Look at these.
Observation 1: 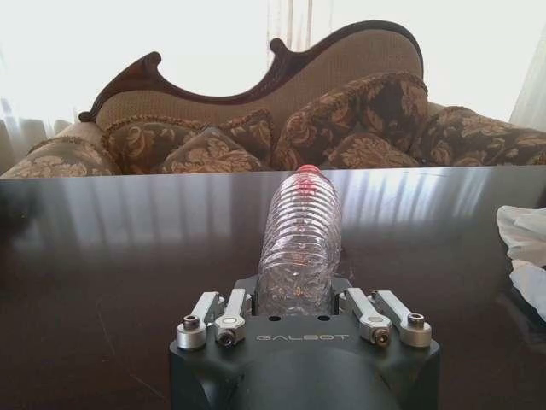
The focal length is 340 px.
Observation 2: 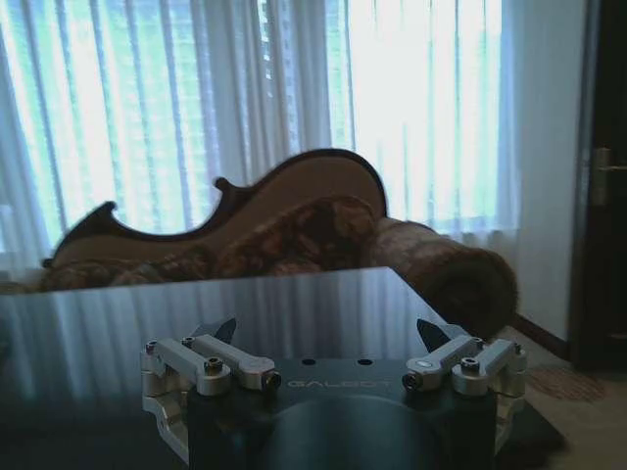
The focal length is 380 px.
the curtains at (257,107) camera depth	7.9 ft.
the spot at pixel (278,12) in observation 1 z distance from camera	6.7 ft.
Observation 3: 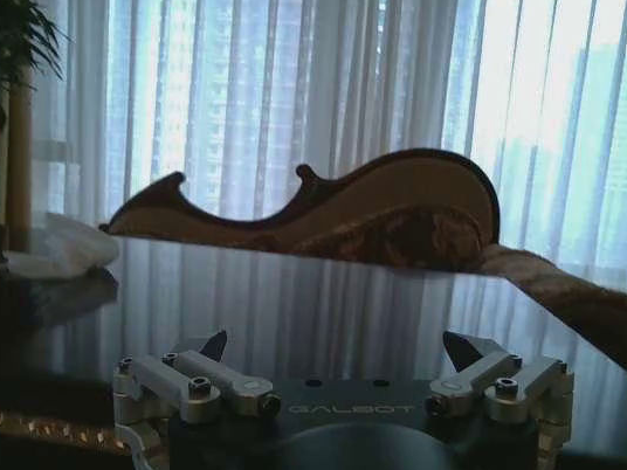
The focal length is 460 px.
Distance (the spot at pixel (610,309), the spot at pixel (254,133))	6.4 ft.
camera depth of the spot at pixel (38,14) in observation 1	5.8 ft.
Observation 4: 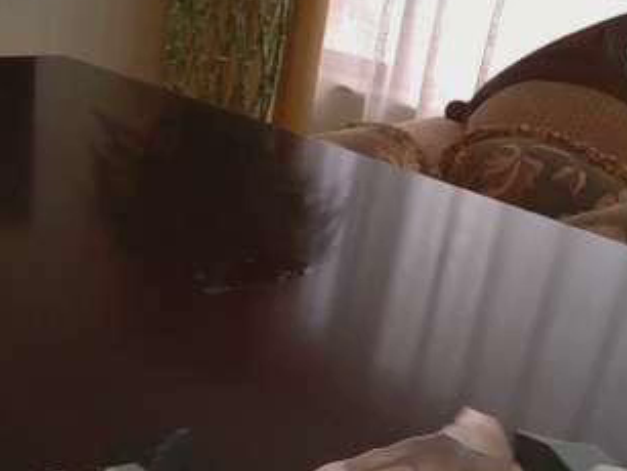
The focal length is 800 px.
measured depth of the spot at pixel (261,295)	1.1 ft.
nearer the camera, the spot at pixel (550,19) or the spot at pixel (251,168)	The spot at pixel (251,168).
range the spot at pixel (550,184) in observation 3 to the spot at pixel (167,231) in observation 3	6.4 ft.
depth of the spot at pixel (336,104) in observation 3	8.1 ft.
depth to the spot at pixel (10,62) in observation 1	6.1 ft.
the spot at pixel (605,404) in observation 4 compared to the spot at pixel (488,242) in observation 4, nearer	The spot at pixel (605,404) in observation 4.
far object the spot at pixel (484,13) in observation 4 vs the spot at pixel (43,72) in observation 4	The spot at pixel (484,13) in observation 4.
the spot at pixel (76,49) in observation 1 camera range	6.1 ft.
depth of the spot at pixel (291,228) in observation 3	6.3 ft.
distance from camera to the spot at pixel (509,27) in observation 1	8.0 ft.
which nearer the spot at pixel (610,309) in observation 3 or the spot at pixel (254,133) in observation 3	The spot at pixel (610,309) in observation 3.
